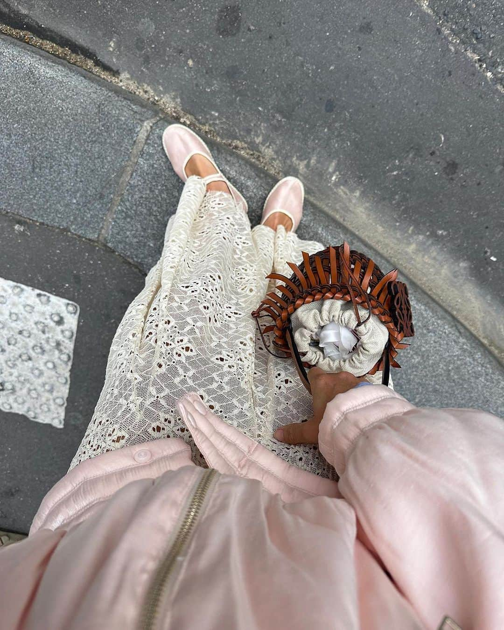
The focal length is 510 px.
Question: the woven brown leather bag at (338, 286), width
Give it in centimeters.
Answer: roughly 21.1 centimetres

Question: What is the maximum extent of the jacket sleeve cuff at (355, 419), in centimeters?
Answer: roughly 10.7 centimetres

Question: Test: the pink ballet flat at (191, 147) width greater than 4.9 centimetres? Reply YES or NO.
Answer: YES

